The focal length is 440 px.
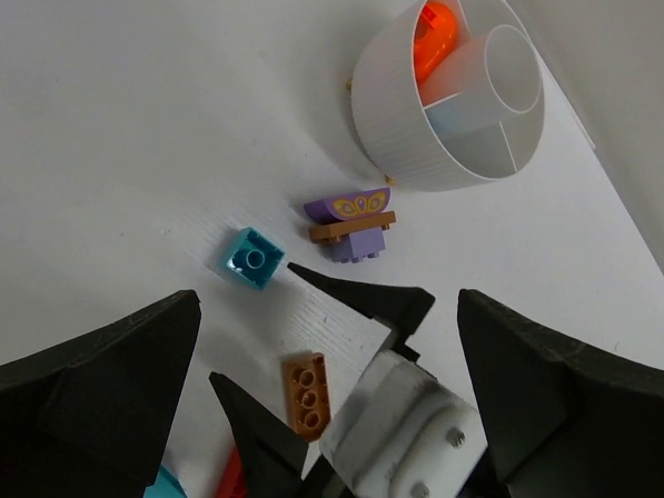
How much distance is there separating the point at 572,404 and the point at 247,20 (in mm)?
337

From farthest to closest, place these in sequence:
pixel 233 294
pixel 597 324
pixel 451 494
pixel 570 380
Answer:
pixel 597 324 > pixel 233 294 > pixel 451 494 > pixel 570 380

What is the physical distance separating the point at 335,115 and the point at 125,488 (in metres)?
0.314

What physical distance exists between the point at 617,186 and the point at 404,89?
1.633 feet

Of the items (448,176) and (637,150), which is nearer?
(448,176)

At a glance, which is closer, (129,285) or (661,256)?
(129,285)

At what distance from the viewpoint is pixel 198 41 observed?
305 millimetres

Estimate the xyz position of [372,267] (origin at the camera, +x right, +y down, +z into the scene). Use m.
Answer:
(0.035, 0.016, 0.376)

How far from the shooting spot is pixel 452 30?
1.030 feet

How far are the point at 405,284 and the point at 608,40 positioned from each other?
0.383 m

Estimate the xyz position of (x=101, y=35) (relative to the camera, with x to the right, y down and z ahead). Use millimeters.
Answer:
(-144, -134, 274)

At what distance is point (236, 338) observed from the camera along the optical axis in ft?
1.019

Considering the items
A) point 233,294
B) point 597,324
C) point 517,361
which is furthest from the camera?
point 597,324

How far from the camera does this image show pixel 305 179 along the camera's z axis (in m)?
0.345

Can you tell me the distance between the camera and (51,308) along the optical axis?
0.254 metres

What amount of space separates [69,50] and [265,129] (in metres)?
0.130

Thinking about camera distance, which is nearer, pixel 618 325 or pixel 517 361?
pixel 517 361

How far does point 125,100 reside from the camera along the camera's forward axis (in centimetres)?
27.9

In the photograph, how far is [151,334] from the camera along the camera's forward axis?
0.117m

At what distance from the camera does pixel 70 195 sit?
0.859 feet

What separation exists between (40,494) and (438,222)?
15.09 inches

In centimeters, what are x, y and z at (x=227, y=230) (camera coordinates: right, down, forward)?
(-7.4, -1.3, 31.1)

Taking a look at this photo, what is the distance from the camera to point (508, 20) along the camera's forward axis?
1.123ft
